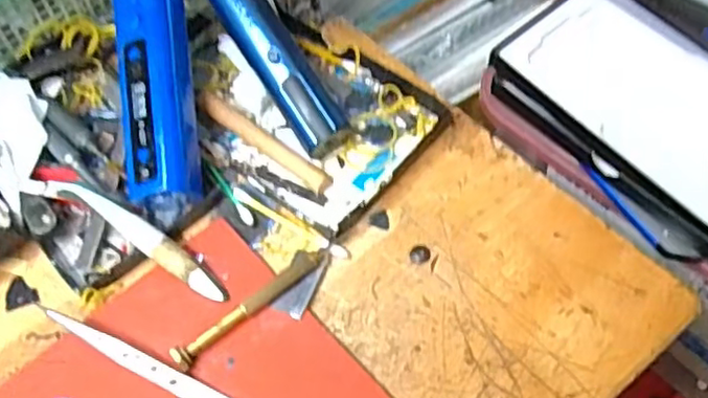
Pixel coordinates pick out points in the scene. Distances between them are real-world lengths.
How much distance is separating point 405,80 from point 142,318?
0.664ft

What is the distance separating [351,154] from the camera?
0.403 meters

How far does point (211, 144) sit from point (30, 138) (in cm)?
10.1

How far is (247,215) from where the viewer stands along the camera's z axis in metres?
0.383

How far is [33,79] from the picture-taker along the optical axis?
0.425 metres

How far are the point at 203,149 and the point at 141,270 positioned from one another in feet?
0.257

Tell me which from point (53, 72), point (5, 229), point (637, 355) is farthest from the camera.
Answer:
point (53, 72)

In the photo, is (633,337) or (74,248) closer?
(633,337)

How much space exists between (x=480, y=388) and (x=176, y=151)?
0.200m

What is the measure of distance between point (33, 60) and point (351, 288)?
25.4 cm

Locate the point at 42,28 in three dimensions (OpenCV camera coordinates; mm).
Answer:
(-194, -105, 441)

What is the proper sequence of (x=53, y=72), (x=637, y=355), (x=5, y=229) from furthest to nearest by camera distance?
(x=53, y=72) → (x=5, y=229) → (x=637, y=355)

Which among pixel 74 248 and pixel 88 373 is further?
pixel 74 248

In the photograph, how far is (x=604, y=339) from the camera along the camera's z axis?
336 mm

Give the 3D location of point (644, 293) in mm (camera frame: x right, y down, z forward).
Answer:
(146, 48, 347)

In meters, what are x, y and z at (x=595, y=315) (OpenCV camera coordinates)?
(0.120, 0.059, 0.343)

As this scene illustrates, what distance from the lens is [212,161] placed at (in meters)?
0.404

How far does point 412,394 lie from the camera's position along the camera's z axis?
13.03 inches

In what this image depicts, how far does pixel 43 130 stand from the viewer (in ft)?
1.317

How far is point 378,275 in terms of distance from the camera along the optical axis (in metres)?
0.365

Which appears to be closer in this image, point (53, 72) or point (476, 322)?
point (476, 322)

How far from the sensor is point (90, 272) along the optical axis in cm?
37.7

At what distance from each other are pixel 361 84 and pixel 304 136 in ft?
0.205
